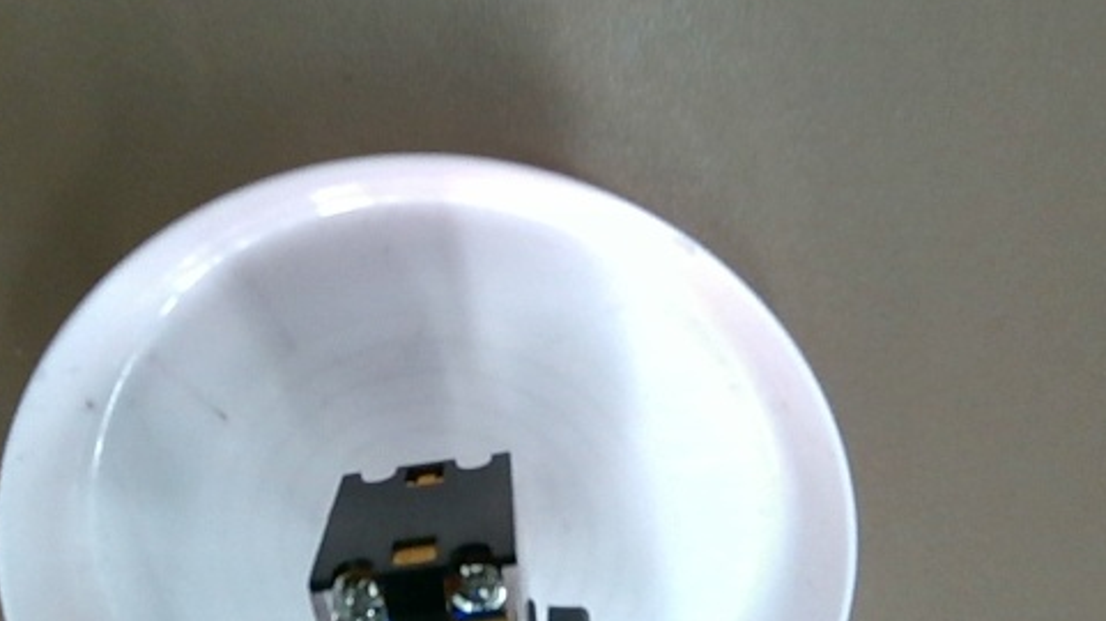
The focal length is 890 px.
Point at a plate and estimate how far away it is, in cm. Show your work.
Pixel: (375, 313)
Edges: (6, 450), (842, 454)
Span in pixels = √((842 - 6)² + (454 - 450)²) = 836 px
Real span ≈ 17.4 cm
Distance = focal length · real span / span in pixels = 890 · 17.4 / 836 = 18.5 cm
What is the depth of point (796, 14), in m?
0.182
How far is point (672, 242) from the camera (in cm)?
17.6
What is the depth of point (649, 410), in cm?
19.7
